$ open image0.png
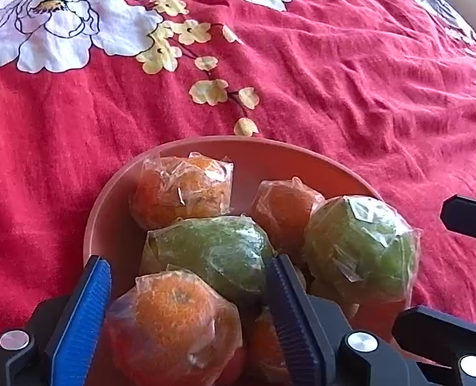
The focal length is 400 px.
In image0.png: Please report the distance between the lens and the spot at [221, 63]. About 0.246 metres.
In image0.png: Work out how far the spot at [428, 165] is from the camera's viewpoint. About 0.267 metres.
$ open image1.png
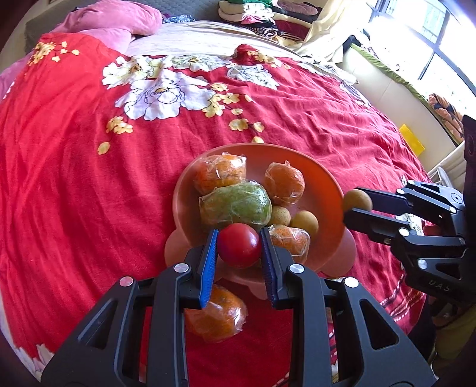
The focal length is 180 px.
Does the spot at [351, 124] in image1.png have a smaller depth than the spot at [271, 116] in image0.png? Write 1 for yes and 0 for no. 0
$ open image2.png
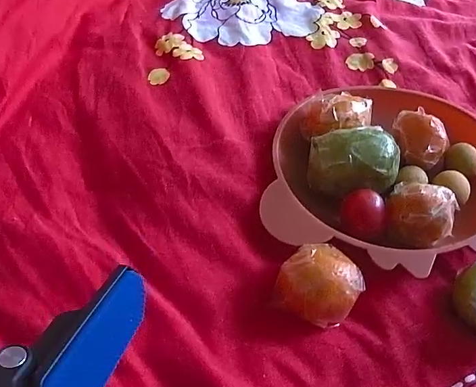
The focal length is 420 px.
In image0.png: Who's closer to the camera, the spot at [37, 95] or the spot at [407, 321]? The spot at [407, 321].
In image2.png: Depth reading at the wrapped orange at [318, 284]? About 0.188 metres.
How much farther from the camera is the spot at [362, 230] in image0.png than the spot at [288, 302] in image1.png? 0.080 metres.
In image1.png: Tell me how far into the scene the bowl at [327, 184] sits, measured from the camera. About 0.172 metres.
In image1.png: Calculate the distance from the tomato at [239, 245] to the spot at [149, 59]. About 0.441 metres.
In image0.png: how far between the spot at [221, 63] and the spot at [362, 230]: About 0.153 metres.
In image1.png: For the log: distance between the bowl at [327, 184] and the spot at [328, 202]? About 0.020 metres.
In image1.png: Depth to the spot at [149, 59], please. About 0.308 metres.
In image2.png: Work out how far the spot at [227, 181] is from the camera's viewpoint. About 0.247 metres.
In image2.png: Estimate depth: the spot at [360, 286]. About 0.195 metres.
